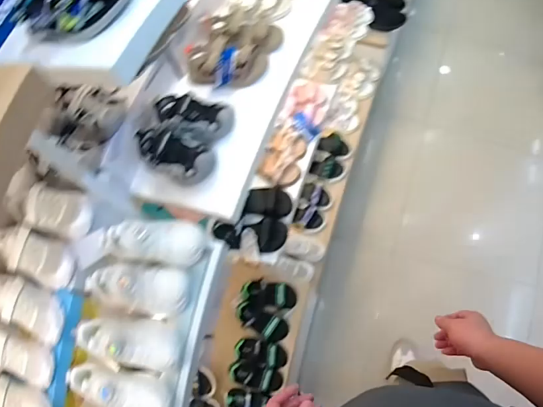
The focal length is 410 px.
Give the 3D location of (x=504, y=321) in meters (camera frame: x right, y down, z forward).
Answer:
(0.945, 0.485, 1.420)

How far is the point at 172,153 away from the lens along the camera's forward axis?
30.20 inches

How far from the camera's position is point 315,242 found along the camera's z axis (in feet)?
4.587

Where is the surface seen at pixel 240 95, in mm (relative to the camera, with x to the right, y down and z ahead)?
(-72, -220, 820)

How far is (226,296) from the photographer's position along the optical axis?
124.1 cm

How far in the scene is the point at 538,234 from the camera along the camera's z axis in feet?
4.796

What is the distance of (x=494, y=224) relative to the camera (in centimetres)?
156.3

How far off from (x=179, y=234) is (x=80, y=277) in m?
0.193

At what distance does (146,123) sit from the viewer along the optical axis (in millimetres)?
779

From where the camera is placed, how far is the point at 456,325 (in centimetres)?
57.8

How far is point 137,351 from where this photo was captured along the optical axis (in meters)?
0.618

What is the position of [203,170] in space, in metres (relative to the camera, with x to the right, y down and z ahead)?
(-0.127, -0.061, 0.738)

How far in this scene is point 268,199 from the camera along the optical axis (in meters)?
1.097

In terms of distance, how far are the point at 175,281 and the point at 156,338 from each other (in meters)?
0.102
